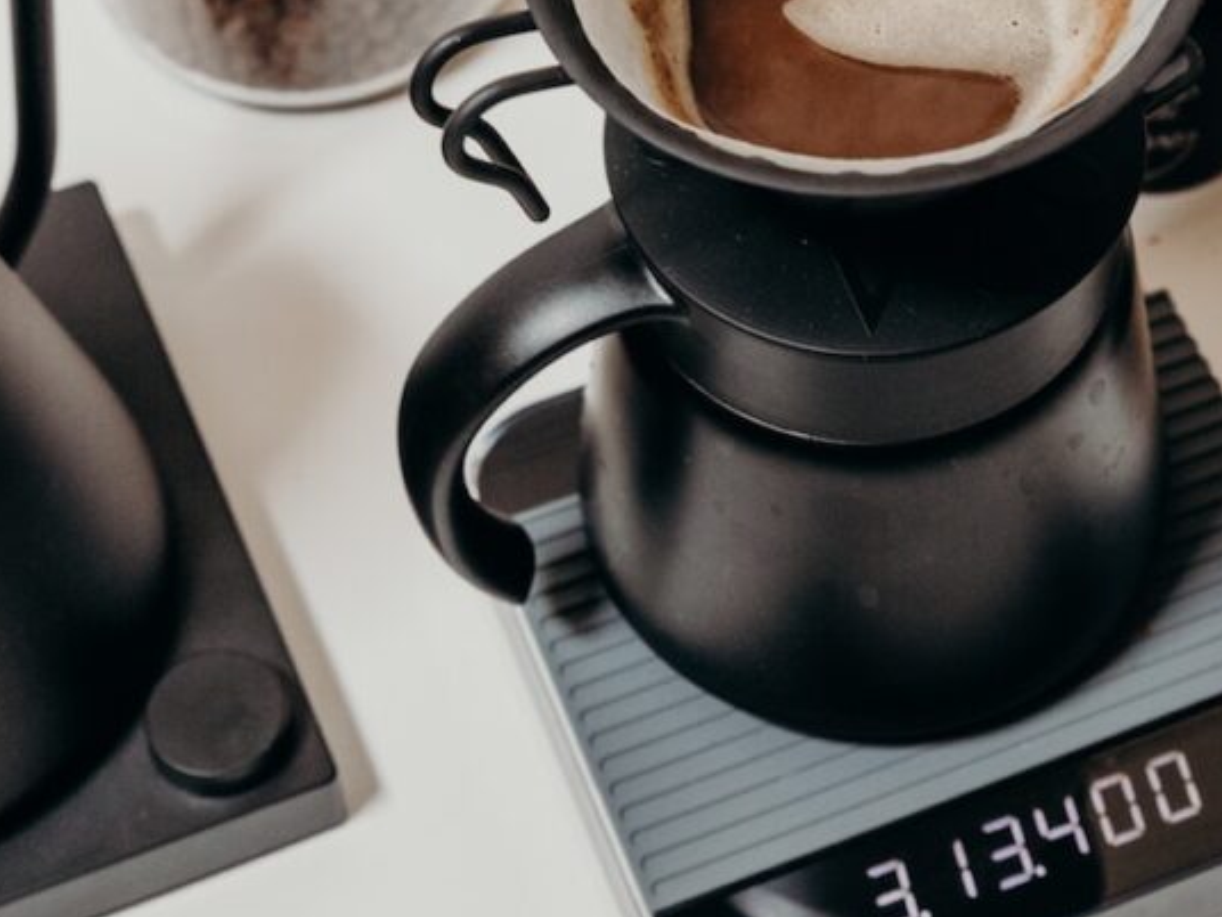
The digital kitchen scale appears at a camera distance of 111 centimeters.
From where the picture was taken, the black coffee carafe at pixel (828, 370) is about 104 centimeters away.
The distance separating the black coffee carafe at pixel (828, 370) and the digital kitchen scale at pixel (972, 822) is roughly 12 centimeters.
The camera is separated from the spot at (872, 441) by 106 centimeters.
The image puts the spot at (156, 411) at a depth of 118 centimeters.
